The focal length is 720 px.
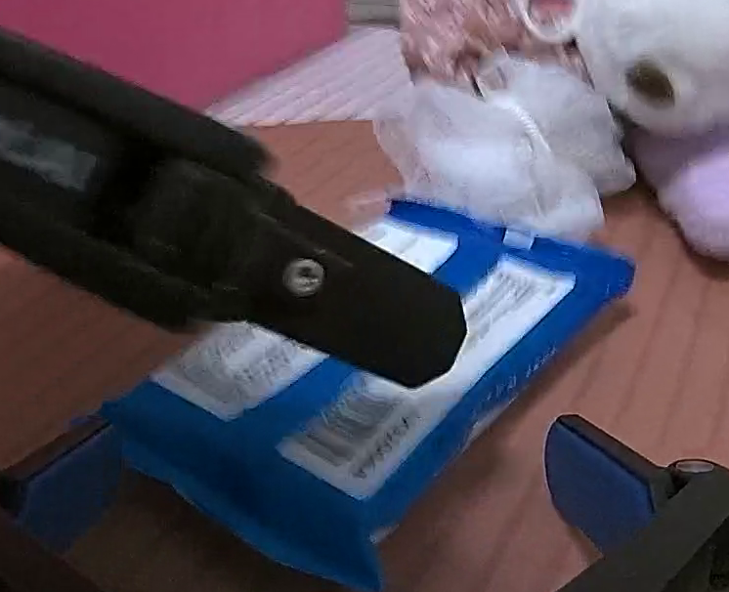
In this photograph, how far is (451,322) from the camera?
11.7 cm

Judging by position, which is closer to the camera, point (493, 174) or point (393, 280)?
point (393, 280)

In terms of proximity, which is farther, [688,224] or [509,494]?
[688,224]

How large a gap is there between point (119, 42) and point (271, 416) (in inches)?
7.99

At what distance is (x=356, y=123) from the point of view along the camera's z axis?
0.33 m

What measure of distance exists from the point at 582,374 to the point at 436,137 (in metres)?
0.09

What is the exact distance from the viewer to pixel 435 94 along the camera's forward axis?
236 millimetres

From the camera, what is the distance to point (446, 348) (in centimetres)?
11.8

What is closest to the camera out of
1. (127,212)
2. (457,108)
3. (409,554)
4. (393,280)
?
(127,212)

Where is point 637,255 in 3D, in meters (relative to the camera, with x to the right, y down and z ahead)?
(0.093, -0.013, 0.237)

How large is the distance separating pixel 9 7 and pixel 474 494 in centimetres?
22.2

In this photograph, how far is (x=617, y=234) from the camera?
0.811 feet

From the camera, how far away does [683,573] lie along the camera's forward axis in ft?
0.23

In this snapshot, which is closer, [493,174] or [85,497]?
[85,497]

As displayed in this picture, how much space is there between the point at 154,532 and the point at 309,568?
0.04 m

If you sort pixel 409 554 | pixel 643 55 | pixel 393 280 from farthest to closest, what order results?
pixel 643 55
pixel 409 554
pixel 393 280

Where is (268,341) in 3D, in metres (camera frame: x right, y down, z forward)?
(-0.022, 0.011, 0.170)

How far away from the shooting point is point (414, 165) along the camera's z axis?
0.779ft

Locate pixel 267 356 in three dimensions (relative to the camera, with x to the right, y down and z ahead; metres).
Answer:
(-0.022, 0.014, 0.165)

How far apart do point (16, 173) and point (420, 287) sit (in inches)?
2.45

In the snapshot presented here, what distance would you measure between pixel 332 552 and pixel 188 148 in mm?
79

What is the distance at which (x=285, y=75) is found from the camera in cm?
38.8

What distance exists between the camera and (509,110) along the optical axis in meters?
0.23
